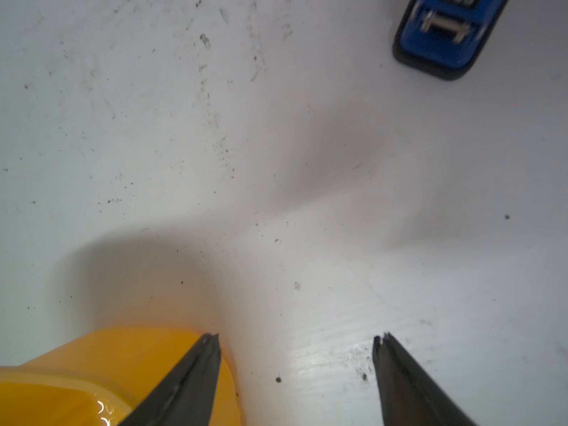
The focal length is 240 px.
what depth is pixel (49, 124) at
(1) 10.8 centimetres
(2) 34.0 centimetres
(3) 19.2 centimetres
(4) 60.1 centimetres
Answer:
(3)
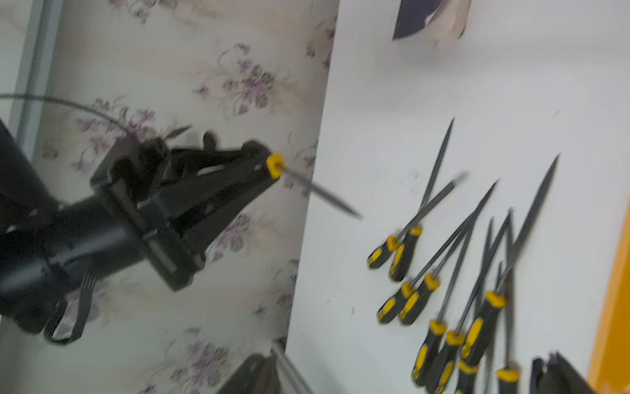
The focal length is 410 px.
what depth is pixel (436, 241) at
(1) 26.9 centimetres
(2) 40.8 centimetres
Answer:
(2)
